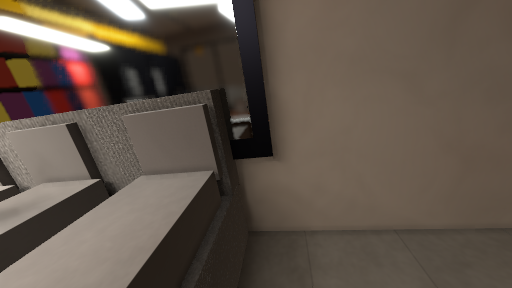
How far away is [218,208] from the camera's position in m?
0.975

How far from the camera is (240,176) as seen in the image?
128.1cm

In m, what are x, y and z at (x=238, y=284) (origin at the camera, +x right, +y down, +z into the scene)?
(-0.101, 0.812, 1.062)

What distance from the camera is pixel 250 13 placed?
87.2cm

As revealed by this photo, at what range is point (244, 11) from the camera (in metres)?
0.872

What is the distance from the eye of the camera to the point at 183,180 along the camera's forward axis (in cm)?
90.5

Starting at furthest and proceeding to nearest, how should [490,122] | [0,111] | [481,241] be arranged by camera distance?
[0,111] → [481,241] → [490,122]

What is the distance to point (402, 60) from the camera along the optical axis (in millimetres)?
928

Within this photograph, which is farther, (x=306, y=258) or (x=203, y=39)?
(x=306, y=258)

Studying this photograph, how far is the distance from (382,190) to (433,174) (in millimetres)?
287

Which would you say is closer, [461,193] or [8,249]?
[8,249]

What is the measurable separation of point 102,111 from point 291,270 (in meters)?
1.408

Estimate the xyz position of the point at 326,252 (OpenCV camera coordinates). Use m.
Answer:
(0.449, 0.691, 1.170)

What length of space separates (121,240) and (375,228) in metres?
1.459

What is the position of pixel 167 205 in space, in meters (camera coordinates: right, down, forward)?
(-0.346, 0.240, 0.718)

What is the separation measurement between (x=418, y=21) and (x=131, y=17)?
4.630ft

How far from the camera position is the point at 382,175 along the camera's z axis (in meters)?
1.141

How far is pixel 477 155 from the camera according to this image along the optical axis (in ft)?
3.376

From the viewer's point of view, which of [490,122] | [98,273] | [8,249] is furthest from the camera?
[490,122]

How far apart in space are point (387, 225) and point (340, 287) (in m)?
0.569

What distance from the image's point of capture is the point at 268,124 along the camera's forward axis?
1039 millimetres

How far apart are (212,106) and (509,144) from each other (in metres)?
1.594
